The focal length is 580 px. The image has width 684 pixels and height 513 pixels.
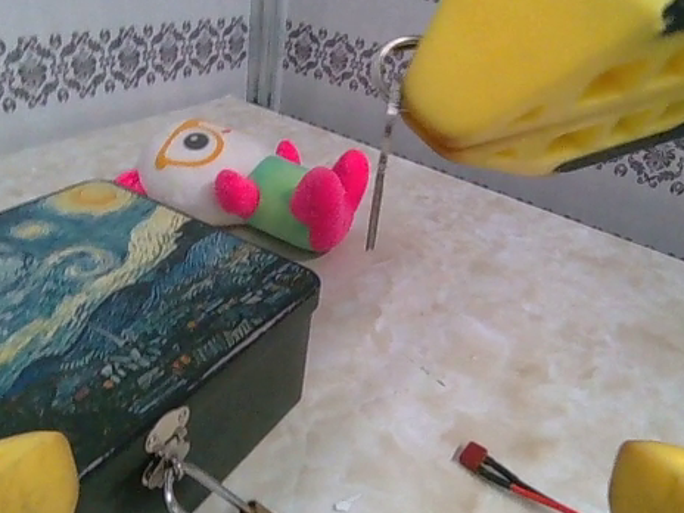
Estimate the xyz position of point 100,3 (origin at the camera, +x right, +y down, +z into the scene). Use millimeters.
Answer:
(-261, -274, 622)

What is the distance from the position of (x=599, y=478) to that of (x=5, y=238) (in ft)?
1.151

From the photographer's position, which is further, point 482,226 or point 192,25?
point 192,25

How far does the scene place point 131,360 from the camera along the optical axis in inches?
9.47

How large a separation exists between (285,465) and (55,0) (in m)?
0.527

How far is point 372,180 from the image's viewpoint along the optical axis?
0.632 metres

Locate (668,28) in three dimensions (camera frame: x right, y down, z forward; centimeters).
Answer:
(4.5, -3.1, 7.9)

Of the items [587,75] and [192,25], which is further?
[192,25]

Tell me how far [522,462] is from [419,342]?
4.29 inches

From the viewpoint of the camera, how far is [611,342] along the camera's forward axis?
43.8cm

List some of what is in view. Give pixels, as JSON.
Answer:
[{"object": "wire", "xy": [473, 456]}]

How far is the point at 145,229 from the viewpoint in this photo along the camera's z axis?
32.8cm

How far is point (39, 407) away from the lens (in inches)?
8.41

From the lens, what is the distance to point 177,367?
24.0 centimetres

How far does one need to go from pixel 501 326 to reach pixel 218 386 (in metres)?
0.259

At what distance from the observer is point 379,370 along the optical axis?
1.247 ft

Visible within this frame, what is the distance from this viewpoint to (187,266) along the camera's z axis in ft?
0.991

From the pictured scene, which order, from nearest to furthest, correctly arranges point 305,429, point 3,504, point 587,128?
point 3,504
point 587,128
point 305,429
